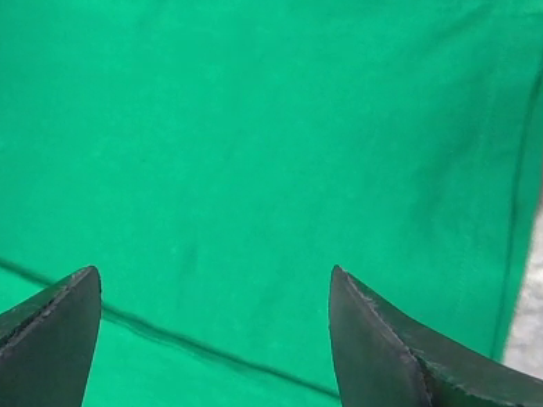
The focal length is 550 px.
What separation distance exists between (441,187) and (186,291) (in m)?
0.15

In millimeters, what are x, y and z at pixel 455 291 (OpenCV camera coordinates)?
(94, 46, 287)

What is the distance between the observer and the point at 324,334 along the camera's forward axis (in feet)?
1.00

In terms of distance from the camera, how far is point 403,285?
0.962ft

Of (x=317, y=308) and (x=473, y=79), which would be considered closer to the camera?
(x=473, y=79)

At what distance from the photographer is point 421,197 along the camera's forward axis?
291 millimetres

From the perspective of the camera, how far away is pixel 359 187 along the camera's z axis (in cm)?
29.8

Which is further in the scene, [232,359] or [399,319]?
[232,359]

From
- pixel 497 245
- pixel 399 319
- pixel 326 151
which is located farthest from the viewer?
pixel 326 151

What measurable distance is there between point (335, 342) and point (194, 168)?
0.20m

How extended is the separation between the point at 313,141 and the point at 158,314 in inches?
5.50

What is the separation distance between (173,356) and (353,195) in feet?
0.47

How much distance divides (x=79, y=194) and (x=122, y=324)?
8.7cm

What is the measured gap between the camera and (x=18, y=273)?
35.2 centimetres

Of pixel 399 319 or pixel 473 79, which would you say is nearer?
pixel 399 319

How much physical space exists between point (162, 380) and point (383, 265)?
15.0 centimetres

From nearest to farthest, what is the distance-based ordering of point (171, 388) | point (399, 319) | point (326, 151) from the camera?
point (399, 319), point (326, 151), point (171, 388)

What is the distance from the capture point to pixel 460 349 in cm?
9.3

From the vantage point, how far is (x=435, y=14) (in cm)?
28.8

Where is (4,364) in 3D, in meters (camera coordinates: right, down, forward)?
(-0.043, 0.026, 0.084)

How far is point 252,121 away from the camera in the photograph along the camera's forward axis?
313 millimetres

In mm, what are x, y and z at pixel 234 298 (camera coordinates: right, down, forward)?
(-22, 55, 316)

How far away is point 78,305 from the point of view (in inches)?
4.89
